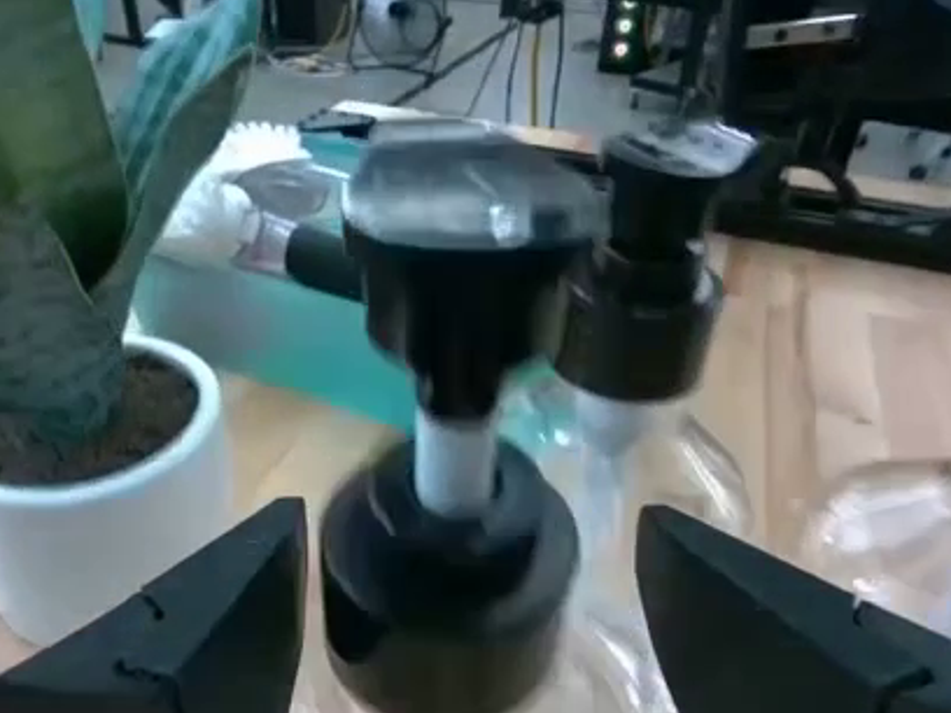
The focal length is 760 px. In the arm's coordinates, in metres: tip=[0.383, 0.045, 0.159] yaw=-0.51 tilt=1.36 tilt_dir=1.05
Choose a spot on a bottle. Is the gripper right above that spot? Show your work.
Bottle: pixel (451, 539)
Spot straight below the gripper: (482, 535)
Offset right in the picture ≈ -0.006 m
Offset up in the picture ≈ -0.011 m
Picture right, in the arm's axes = (cos(yaw), sin(yaw)) = (cos(-0.51), sin(-0.51)) = (0.873, -0.488)
Picture up, in the arm's axes = (-sin(yaw), cos(yaw)) = (0.488, 0.873)
Move = offset right · picture right + offset up · picture up = -0.006 · (0.873, -0.488) + (-0.011) · (0.488, 0.873) = (-0.011, -0.007) m
Target = tip + move = (0.383, 0.045) + (-0.011, -0.007) = (0.372, 0.038) m
Distance to move = √((-0.011)² + (-0.007)²) = 0.013 m
Lined up (within 0.02 m)? 0.013 < 0.02, so yes
